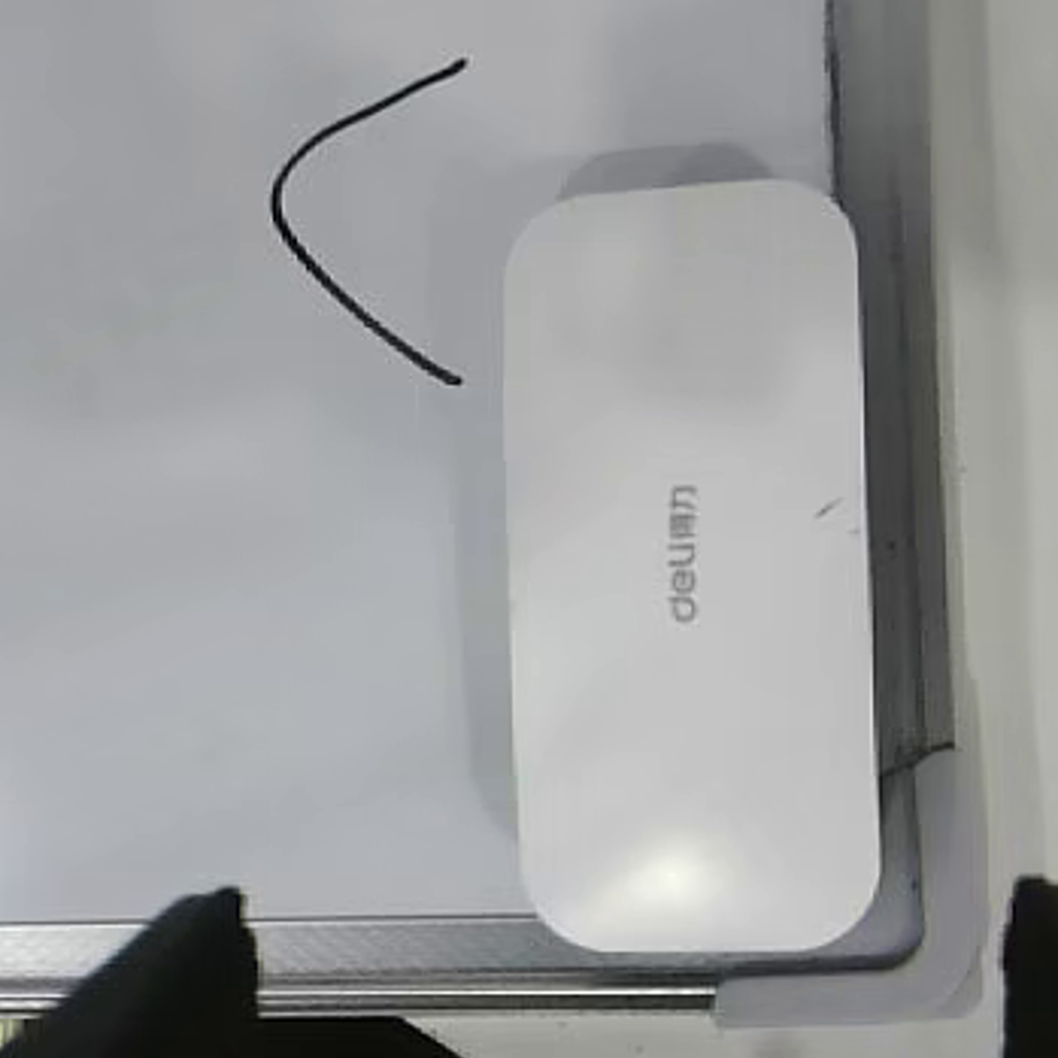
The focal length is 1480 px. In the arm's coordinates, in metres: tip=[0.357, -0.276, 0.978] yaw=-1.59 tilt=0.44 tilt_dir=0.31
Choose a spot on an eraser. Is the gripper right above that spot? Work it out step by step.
Eraser: pixel (698, 656)
Spot straight below the gripper: (717, 820)
Error right in the picture ≈ -0.004 m
Error up in the picture ≈ 0.027 m
Picture right, in the arm's axes = (cos(yaw), sin(yaw)) = (cos(-1.59), sin(-1.59)) = (-0.019, -1.000)
Picture up, in the arm's axes = (-sin(yaw), cos(yaw)) = (1.000, -0.019)
Move = error right * picture right + error up * picture up = -0.004 * (-0.019, -1.000) + 0.027 * (1.000, -0.019) = (0.027, 0.003) m
Target = tip + move = (0.357, -0.276) + (0.027, 0.003) = (0.384, -0.273) m
Length of the move = sqrt(0.027^2 + 0.003^2) = 0.027 m
Lined up (within 0.02 m)? 0.027 >= 0.02, so no
